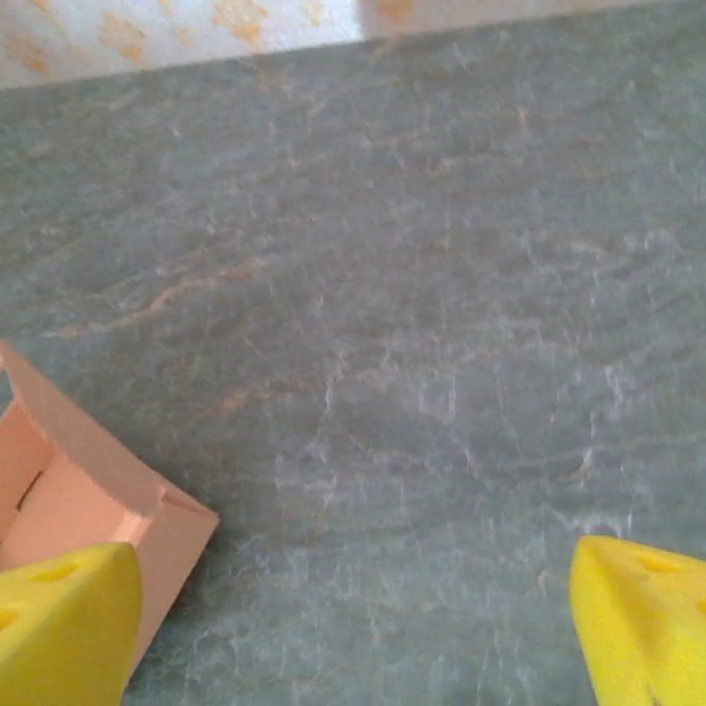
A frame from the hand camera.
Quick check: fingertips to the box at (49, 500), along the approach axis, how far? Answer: Roughly 19.0 cm.
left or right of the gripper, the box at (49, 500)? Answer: Left.
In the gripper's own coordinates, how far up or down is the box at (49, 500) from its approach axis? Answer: Down: 15.1 cm.
